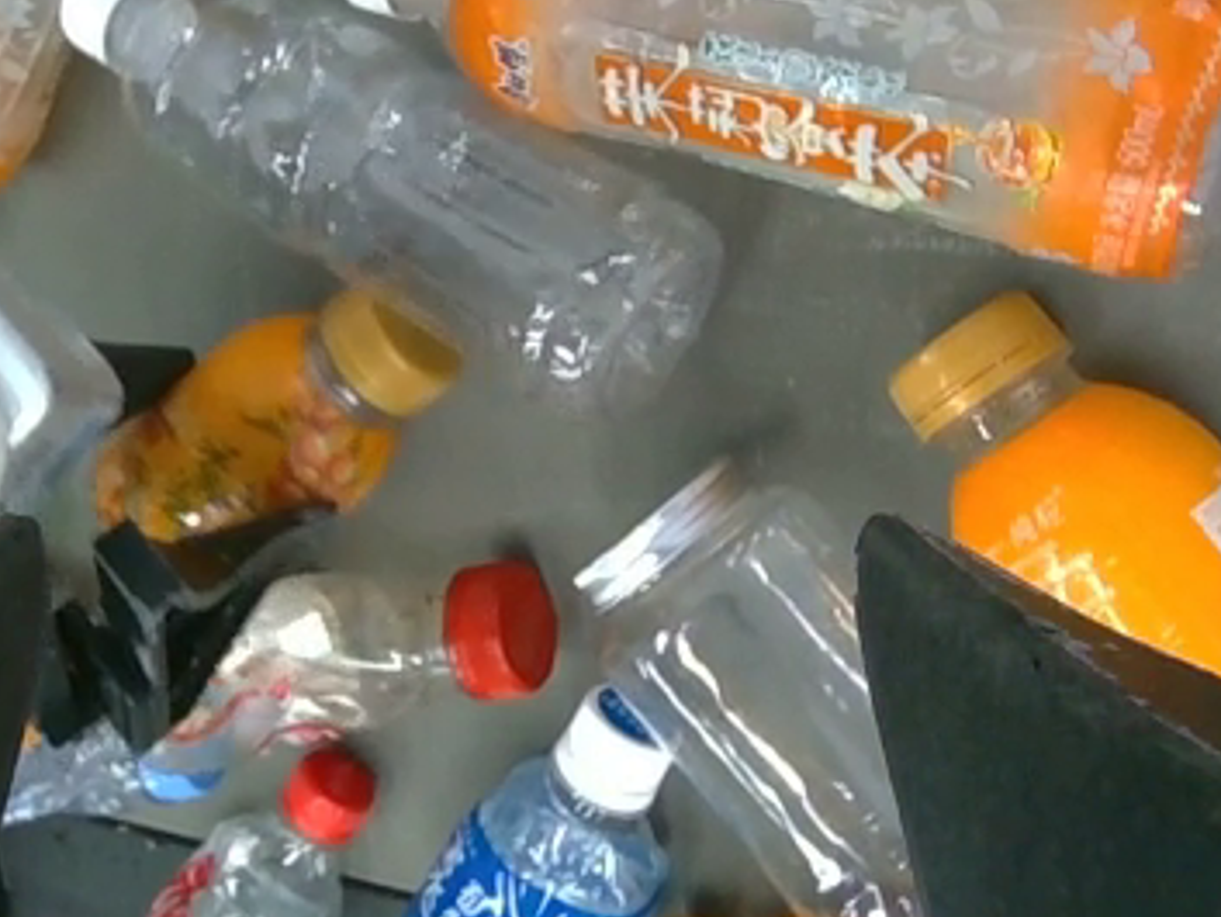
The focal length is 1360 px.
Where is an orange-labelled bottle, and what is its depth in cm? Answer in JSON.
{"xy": [288, 416], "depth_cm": 37.4}
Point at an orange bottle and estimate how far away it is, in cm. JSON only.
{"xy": [1094, 493], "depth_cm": 28.8}
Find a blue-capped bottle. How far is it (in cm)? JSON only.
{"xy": [534, 915], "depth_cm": 38.2}
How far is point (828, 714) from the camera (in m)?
0.324
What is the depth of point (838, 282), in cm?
35.5
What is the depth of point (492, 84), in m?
0.333
